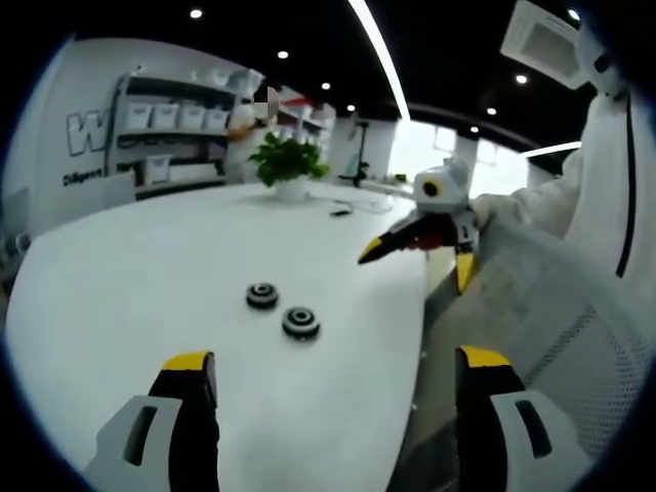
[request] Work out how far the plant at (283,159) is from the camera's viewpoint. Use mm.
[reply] 830
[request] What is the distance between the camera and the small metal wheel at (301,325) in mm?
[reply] 226
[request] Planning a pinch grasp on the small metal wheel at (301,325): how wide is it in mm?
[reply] 41
